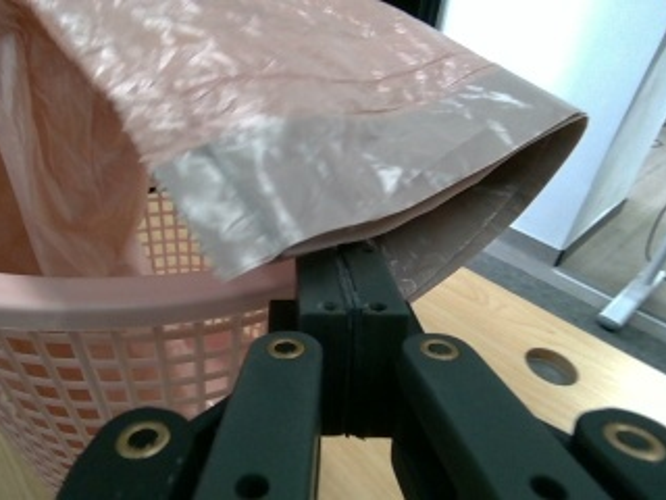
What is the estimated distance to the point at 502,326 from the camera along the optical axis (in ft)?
1.690

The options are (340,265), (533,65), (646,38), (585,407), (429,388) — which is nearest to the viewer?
(429,388)

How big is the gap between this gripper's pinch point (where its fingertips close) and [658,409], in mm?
470

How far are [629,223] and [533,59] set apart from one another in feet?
3.485

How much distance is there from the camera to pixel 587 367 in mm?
477

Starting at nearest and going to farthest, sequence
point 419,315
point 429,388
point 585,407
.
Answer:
point 429,388 → point 585,407 → point 419,315

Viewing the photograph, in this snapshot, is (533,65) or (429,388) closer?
(429,388)

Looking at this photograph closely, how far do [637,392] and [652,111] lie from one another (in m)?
1.718

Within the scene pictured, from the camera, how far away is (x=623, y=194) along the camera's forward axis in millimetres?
2211

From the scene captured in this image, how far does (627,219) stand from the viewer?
7.386ft

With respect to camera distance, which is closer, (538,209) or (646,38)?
(646,38)

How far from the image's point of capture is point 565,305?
1.638m

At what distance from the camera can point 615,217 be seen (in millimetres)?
2256

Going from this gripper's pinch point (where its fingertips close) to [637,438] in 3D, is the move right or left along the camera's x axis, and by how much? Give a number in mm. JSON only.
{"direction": "right", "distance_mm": 39}

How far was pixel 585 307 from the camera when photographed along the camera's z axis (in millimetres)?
1646

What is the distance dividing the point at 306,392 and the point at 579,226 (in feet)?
6.621

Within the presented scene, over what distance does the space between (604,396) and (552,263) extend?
147.8cm

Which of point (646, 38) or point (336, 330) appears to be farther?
point (646, 38)

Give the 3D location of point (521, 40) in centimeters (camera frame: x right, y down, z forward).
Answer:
(64.9, -72.7, 162.2)

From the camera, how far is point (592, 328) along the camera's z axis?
5.078ft

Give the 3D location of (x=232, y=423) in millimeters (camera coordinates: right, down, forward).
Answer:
(-12, 21, 55)

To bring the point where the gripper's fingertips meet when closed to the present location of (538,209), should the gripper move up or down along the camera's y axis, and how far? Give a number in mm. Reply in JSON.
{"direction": "up", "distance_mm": 162}

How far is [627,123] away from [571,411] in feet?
4.941

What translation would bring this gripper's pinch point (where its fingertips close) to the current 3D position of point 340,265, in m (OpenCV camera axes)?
(0.002, -0.003, -0.012)

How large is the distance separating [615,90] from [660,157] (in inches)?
79.95

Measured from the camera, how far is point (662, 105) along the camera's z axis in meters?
1.865

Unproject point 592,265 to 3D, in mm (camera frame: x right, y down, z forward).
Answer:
(1013, 61, 1865)
